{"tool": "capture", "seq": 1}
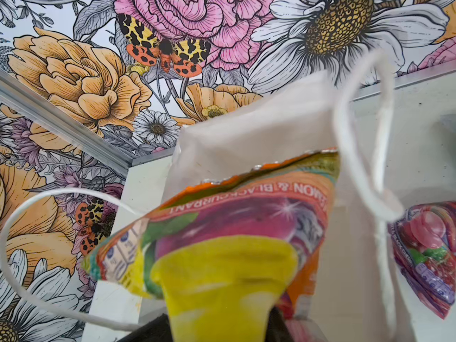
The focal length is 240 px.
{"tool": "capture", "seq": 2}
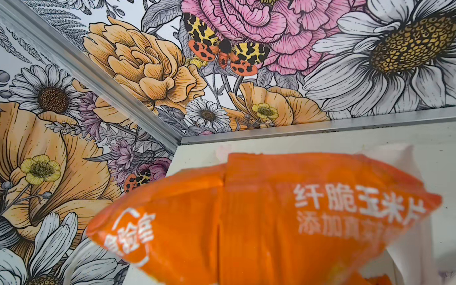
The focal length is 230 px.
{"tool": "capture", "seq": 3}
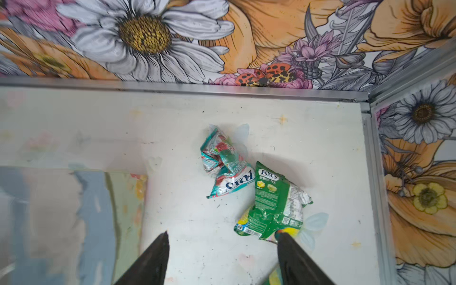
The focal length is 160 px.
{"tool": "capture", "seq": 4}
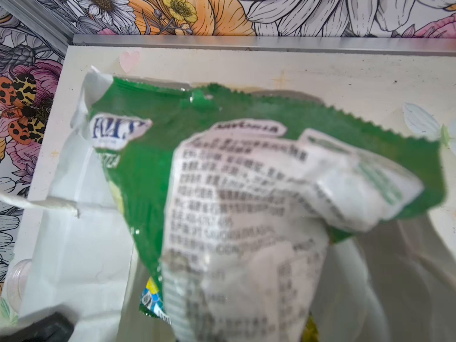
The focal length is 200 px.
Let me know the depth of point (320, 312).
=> 8.2 centimetres
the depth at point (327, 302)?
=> 7.5 centimetres
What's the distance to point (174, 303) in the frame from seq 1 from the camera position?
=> 7.0 centimetres
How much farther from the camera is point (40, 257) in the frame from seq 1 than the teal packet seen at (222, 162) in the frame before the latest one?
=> 20.1 centimetres
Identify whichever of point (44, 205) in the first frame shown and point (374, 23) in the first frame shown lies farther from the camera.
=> point (44, 205) in the first frame shown
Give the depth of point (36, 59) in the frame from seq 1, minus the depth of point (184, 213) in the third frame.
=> 11.0 centimetres
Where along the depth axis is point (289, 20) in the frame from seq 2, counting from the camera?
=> 33.5 centimetres
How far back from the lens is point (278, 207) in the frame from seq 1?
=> 8.1 centimetres
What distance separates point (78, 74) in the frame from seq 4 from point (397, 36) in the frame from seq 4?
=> 64.2 centimetres
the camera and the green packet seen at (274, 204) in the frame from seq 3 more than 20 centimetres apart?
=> yes
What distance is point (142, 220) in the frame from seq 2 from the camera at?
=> 7.4 centimetres
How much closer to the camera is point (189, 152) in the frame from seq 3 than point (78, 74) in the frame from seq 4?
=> 10.3 centimetres
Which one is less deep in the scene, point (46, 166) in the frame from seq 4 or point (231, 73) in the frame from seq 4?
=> point (231, 73) in the frame from seq 4
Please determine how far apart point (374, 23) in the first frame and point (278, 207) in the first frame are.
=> 42.4 centimetres
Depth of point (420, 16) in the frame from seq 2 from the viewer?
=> 27.3 centimetres
